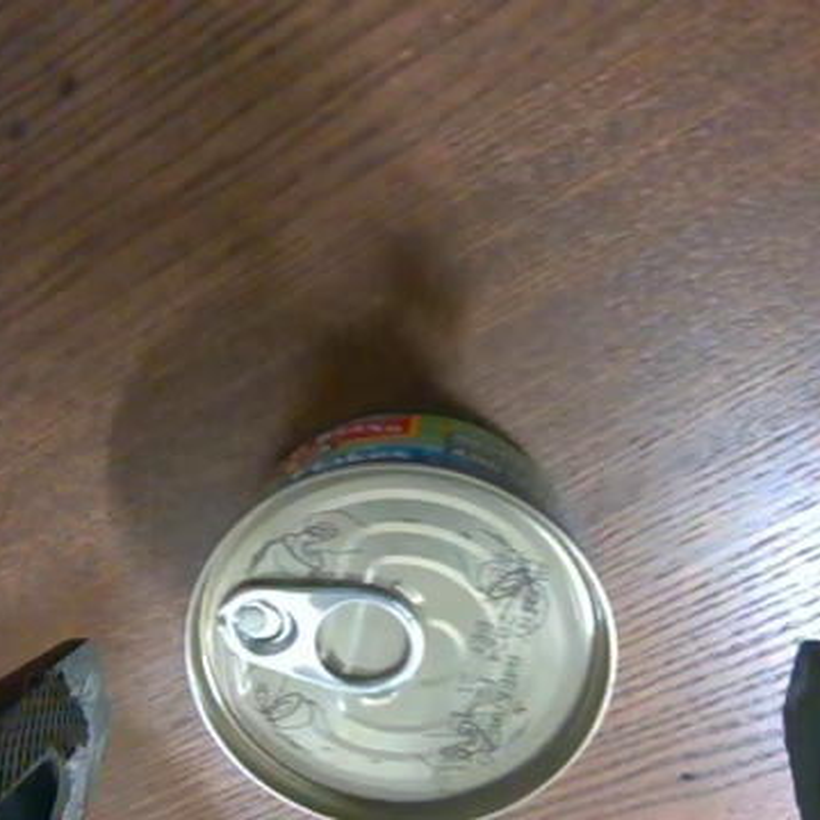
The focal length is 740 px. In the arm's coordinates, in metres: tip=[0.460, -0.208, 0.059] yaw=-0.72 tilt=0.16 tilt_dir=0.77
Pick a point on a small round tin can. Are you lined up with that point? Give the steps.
Small round tin can: at (399, 629)
Spot straight below the gripper: (448, 554)
Offset right in the image ≈ -0.008 m
Offset up in the image ≈ -0.015 m
Image right, in the arm's axes = (cos(yaw), sin(yaw)) = (cos(-0.72), sin(-0.72)) = (0.752, -0.659)
Image up, in the arm's axes = (-sin(yaw), cos(yaw)) = (0.659, 0.752)
Move = offset right * image right + offset up * image up = -0.008 * (0.752, -0.659) + (-0.015) * (0.659, 0.752) = (-0.016, -0.006) m
Target = tip + move = (0.460, -0.208) + (-0.016, -0.006) = (0.444, -0.214) m
Length of the move = sqrt((-0.016)^2 + (-0.006)^2) = 0.017 m
Lined up (within 0.02 m)? 0.017 < 0.02, so yes
